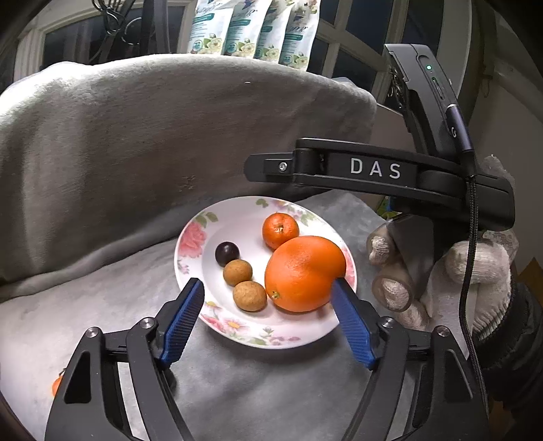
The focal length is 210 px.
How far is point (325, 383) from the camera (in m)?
0.134
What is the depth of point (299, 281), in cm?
15.1
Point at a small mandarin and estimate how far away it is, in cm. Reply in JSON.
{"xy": [280, 230], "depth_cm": 21.7}
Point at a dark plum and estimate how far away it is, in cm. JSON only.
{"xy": [227, 253], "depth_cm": 19.8}
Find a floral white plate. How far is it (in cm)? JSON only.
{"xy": [237, 210], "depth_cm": 24.3}
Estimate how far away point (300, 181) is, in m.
0.078
